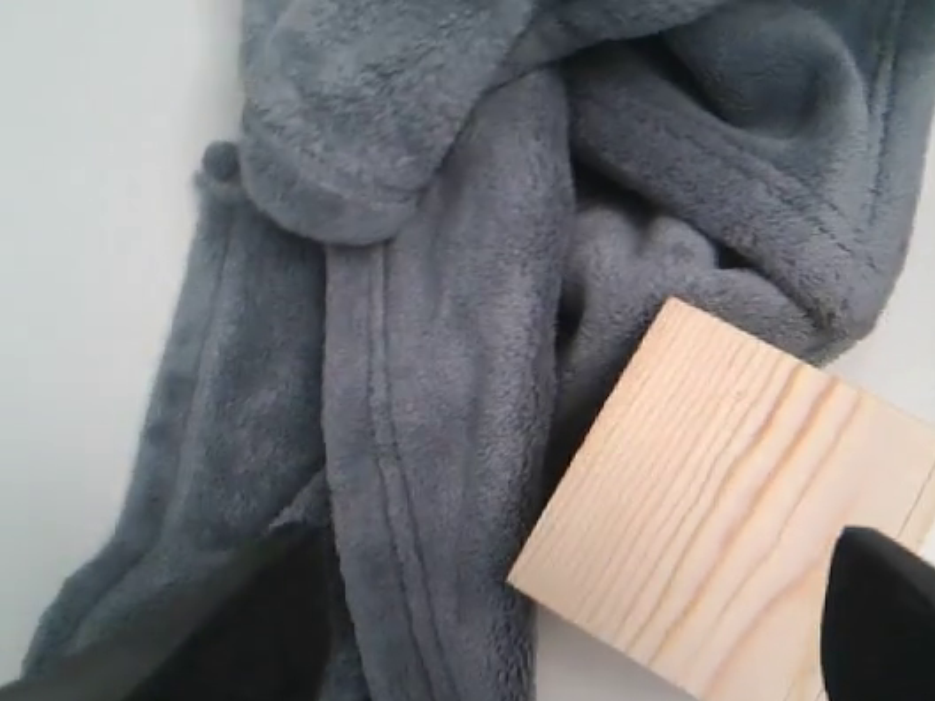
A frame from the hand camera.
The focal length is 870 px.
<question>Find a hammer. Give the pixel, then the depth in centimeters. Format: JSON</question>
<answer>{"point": null, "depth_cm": null}</answer>
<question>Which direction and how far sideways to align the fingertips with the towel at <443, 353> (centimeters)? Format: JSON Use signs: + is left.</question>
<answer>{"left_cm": 3.5}</answer>
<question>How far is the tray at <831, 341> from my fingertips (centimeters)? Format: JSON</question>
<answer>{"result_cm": null}</answer>
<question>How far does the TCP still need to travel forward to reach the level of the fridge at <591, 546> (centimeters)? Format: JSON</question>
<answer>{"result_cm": null}</answer>
